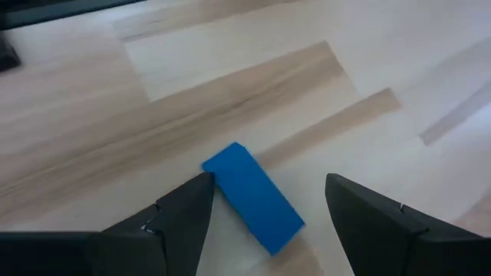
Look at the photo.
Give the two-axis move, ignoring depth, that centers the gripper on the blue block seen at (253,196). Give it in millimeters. 7 mm left; 8 mm down
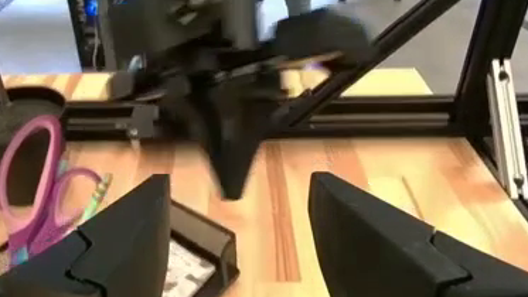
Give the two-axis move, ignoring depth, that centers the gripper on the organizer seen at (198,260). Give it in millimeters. 13 mm left; 210 mm down
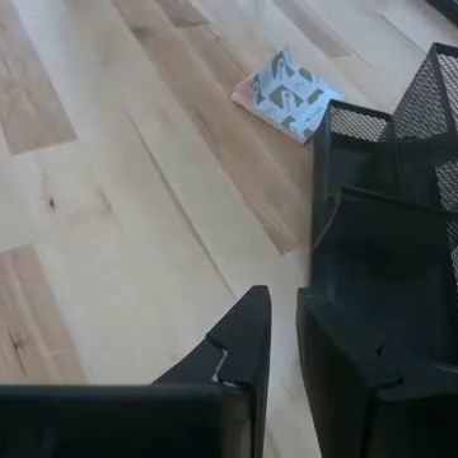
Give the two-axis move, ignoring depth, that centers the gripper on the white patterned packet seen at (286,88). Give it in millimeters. 26 mm right; 46 mm up
